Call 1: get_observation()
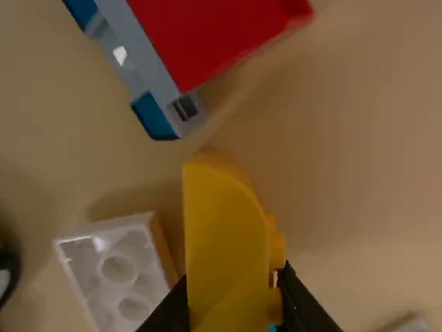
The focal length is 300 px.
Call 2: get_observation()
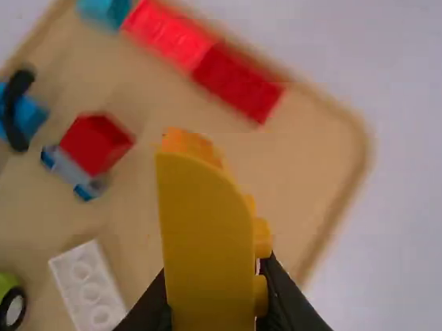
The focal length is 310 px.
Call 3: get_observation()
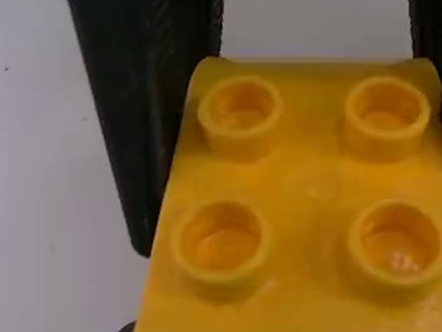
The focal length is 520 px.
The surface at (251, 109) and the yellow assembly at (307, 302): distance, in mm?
26 mm

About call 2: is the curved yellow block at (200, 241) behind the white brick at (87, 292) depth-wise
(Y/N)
N

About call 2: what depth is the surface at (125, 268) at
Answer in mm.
220 mm

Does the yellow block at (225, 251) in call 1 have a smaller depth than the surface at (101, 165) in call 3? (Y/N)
Y

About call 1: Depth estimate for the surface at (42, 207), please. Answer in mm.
111 mm

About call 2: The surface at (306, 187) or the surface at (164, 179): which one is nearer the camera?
the surface at (164, 179)

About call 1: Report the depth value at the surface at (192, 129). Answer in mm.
85 mm

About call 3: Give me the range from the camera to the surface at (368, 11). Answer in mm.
156 mm

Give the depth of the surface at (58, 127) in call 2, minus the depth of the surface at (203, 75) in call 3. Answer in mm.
153 mm

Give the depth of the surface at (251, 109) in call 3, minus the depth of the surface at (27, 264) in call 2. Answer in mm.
-149 mm

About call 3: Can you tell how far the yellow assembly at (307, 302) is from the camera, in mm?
53 mm

